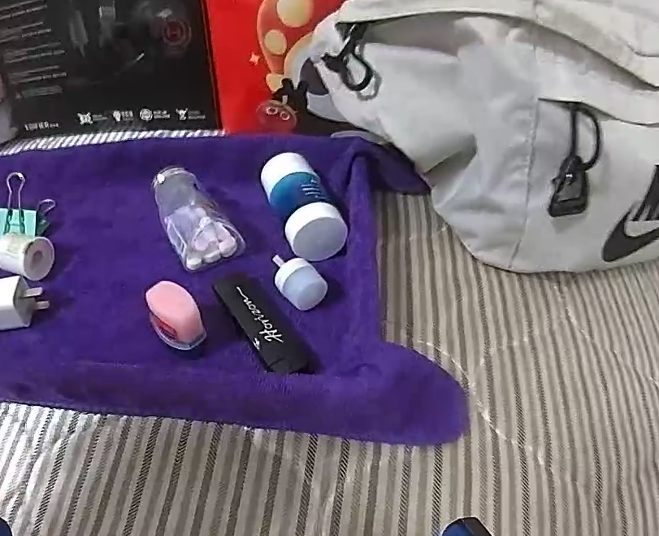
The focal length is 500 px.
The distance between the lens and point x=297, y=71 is 0.372 m.
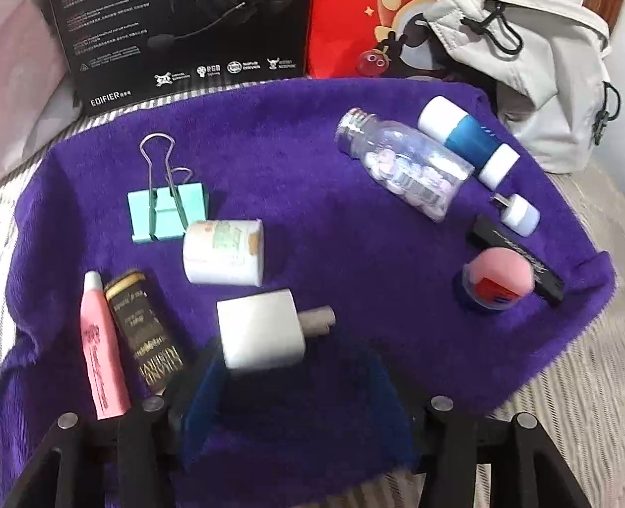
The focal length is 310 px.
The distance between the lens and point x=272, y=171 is 0.179 m.
